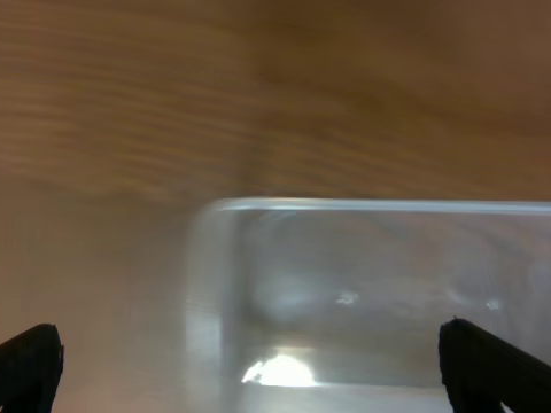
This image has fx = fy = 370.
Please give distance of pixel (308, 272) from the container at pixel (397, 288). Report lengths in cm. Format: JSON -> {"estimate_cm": 7.7}
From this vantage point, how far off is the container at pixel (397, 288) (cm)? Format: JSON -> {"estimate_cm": 32.0}
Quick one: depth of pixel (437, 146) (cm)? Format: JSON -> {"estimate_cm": 30.7}
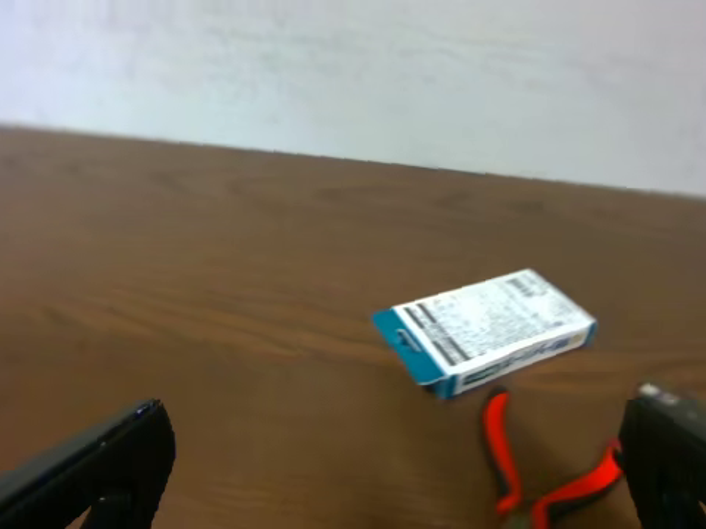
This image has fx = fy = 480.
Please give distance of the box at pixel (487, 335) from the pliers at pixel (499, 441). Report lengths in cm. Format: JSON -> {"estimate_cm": 7.5}
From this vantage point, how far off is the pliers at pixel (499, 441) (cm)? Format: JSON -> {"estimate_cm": 27.1}
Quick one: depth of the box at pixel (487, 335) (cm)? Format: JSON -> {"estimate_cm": 32.2}
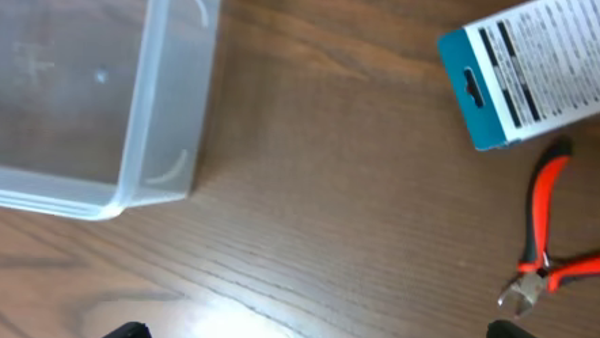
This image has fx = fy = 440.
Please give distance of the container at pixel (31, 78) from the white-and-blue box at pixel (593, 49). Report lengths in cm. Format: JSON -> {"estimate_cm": 38.8}
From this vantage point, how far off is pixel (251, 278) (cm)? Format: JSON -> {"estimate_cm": 30.2}
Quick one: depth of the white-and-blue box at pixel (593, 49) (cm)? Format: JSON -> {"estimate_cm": 25.1}
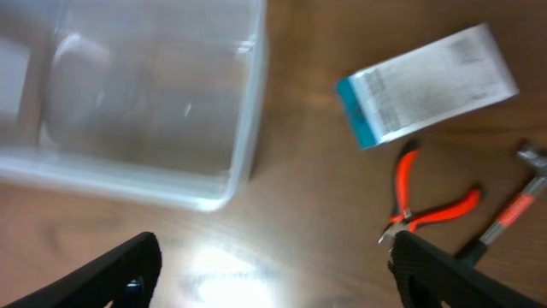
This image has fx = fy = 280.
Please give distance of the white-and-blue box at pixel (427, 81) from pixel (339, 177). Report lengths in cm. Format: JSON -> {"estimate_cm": 12.7}
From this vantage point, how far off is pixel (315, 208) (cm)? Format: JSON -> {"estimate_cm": 29.6}
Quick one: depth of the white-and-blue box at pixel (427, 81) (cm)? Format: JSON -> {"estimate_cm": 26.7}
